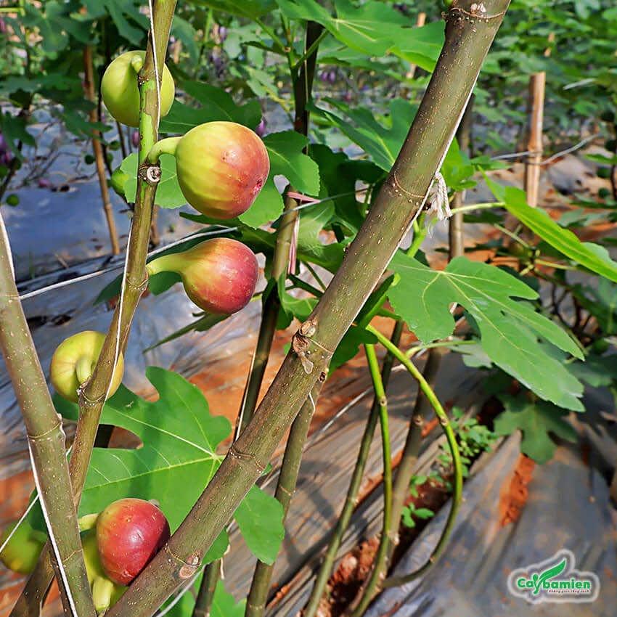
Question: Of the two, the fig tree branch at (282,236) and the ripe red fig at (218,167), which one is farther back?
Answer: The fig tree branch

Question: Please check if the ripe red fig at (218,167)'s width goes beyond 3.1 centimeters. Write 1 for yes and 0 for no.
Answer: 1

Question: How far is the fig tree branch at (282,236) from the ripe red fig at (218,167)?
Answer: About 29.9 centimeters

